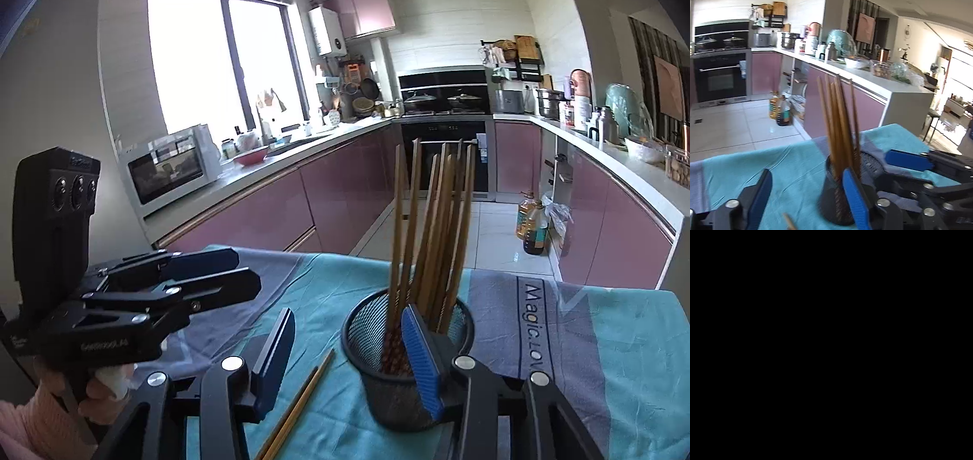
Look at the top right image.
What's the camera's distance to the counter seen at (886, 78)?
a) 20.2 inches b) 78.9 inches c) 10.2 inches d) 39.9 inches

d

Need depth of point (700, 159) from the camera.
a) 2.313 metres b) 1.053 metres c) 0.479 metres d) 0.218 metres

b

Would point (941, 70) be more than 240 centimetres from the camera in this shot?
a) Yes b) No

a

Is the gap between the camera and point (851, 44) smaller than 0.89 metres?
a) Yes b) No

b

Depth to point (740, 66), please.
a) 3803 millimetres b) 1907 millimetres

b

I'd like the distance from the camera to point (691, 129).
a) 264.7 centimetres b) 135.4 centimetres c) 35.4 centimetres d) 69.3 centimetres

b

